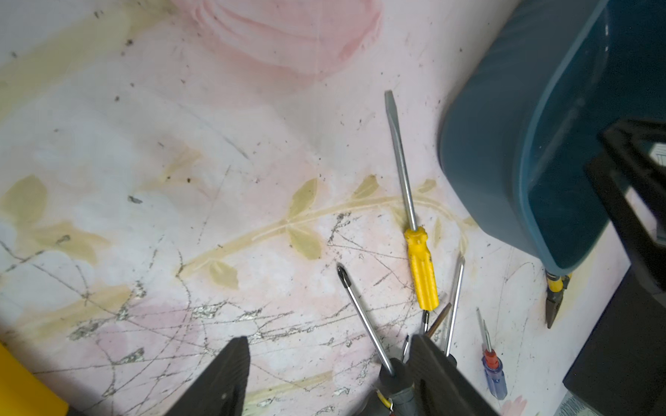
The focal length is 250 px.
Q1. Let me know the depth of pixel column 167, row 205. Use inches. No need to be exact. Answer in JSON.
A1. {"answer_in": 5}

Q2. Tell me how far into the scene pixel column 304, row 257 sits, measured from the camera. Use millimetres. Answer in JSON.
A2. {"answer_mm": 160}

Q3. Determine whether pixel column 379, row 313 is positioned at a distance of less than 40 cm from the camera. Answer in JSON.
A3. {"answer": true}

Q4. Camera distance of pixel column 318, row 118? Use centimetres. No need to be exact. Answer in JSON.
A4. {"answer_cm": 14}

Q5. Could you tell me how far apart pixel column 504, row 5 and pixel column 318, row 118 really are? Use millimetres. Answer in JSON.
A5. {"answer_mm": 168}

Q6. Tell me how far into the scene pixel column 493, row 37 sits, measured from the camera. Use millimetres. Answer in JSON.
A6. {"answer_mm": 189}

